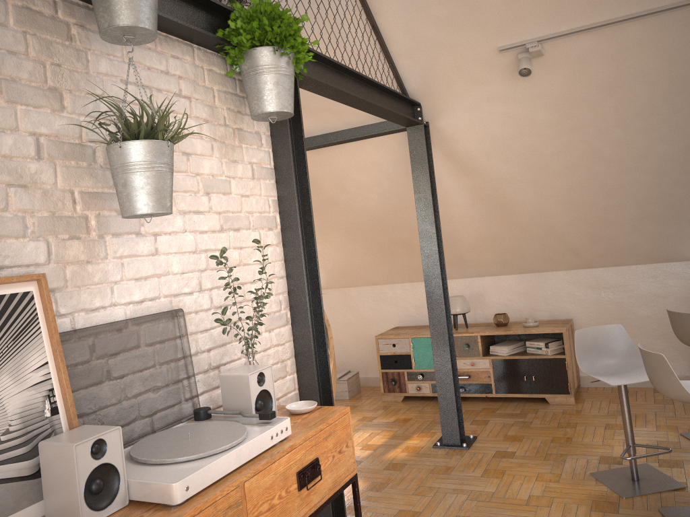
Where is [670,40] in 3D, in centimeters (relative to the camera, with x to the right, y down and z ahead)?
(195, -116, 358)

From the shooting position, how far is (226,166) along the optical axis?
236 cm

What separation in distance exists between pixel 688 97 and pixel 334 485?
342 centimetres

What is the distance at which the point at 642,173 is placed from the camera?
444 cm

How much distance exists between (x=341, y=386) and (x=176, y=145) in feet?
14.3

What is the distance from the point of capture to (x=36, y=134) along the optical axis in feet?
5.33

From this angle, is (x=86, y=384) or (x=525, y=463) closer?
(x=86, y=384)

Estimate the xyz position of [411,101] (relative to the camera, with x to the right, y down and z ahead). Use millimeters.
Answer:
(469, -928, 4218)

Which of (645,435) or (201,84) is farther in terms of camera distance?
(645,435)

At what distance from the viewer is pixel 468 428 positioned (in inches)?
184

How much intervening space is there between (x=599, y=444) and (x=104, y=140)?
3730 mm

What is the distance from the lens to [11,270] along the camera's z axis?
4.99ft

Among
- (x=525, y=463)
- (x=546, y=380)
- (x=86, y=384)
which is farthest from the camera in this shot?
(x=546, y=380)

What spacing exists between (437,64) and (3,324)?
3286 millimetres

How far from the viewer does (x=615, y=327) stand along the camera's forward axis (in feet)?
12.0

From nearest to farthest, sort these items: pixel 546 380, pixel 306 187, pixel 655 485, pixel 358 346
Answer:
pixel 306 187 < pixel 655 485 < pixel 546 380 < pixel 358 346

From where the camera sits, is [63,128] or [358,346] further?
[358,346]

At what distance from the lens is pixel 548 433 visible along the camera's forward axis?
14.4 feet

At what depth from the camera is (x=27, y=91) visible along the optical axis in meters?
1.61

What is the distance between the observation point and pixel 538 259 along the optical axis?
18.1ft

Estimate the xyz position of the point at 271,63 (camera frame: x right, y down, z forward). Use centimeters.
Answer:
(-28, -65, 229)

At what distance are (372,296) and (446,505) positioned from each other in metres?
3.19

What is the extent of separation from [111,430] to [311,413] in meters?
0.80
